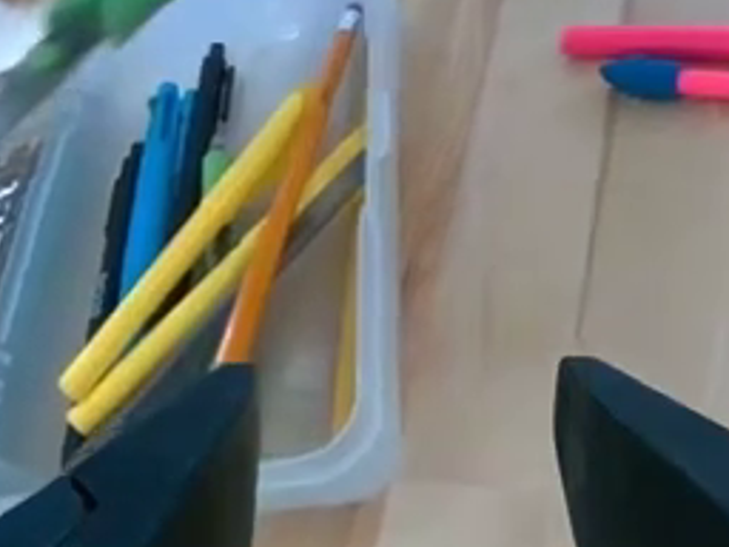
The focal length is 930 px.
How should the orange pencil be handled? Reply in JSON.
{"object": "orange pencil", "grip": "gentle pinch around the shaft", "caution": "lift slowly so the items touching it don't shift"}
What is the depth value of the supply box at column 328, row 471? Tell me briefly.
Roughly 8.6 in.
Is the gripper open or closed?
The gripper is open.
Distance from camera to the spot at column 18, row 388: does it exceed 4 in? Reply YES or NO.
YES
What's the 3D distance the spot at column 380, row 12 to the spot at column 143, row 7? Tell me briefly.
~3.4 in
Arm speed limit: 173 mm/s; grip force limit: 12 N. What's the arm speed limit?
173 mm/s
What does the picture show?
A gripper's dark fingers are over a wooden surface with a translucent plastic bin of pens and pencils, and two pink items lie to the right.
